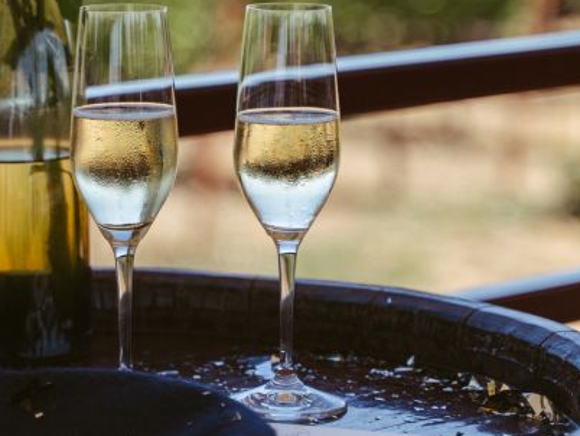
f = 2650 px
Not the pixel distance, the real one: how far is the champagne flute at column 287, row 168 from the glass vase at column 28, row 184?
Answer: 0.19 meters
What's the physical length of the champagne flute at column 287, row 168?
Answer: 0.22 meters
